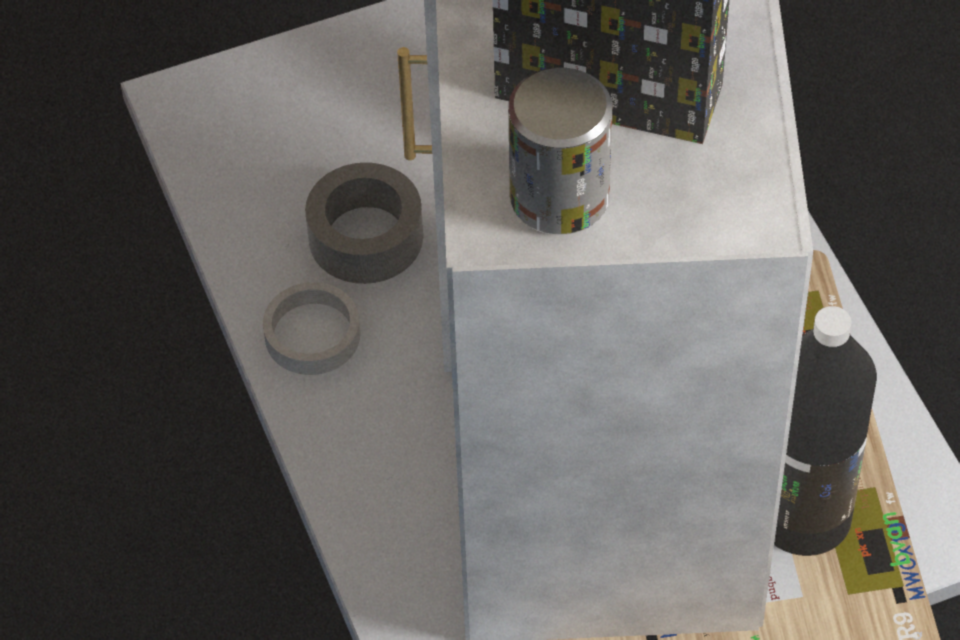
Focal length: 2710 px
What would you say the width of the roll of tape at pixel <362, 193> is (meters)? 0.11
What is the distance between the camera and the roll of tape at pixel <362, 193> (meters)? 2.71
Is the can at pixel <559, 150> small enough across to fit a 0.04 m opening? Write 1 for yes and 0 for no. 0
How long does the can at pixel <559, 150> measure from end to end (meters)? 0.13
